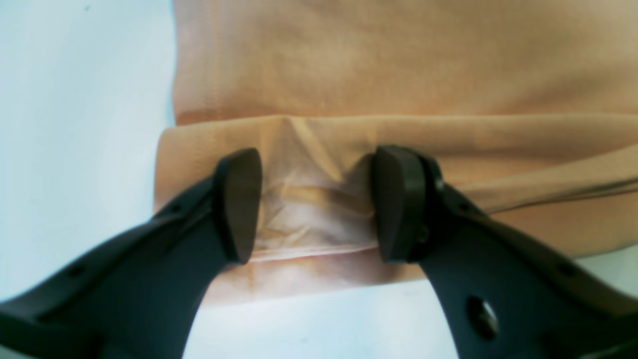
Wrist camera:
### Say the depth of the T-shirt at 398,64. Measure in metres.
0.115

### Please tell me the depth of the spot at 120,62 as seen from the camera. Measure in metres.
0.118

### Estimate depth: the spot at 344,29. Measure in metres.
0.114

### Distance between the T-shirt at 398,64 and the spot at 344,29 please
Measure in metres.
0.027

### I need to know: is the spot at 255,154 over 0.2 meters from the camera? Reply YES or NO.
NO

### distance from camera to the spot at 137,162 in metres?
0.119

